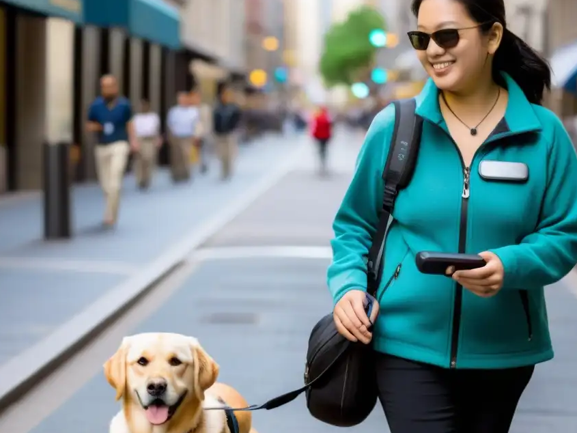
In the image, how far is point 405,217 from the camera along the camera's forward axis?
11.2 ft

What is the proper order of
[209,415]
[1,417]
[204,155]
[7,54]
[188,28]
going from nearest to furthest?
[209,415]
[1,417]
[7,54]
[204,155]
[188,28]

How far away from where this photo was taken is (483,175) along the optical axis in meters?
3.33

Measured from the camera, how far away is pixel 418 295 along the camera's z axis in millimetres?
3369

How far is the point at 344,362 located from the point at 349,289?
18 cm

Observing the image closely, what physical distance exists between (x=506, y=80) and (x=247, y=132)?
6792 cm

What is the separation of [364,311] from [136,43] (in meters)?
33.4

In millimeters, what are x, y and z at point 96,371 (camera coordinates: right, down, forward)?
(-1096, 884, 8045)

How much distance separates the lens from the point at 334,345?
3410 millimetres

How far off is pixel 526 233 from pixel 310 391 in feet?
2.16

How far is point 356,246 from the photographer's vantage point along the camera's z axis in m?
3.53

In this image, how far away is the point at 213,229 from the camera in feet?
56.9

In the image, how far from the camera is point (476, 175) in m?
3.35

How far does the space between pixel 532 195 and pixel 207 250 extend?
1194 centimetres

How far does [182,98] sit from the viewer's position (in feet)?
93.4

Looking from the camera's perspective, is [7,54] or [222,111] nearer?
[7,54]

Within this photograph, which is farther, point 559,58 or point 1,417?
point 559,58

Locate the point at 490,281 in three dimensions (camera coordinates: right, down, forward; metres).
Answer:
(0.46, 0.15, 3.17)

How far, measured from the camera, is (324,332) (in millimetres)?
3461

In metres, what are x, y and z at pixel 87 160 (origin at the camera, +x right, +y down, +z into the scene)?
(-4.04, -1.12, 28.19)

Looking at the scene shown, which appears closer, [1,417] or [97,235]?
[1,417]

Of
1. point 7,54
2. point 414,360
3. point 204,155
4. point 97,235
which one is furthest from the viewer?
point 204,155

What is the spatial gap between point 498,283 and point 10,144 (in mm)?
21024
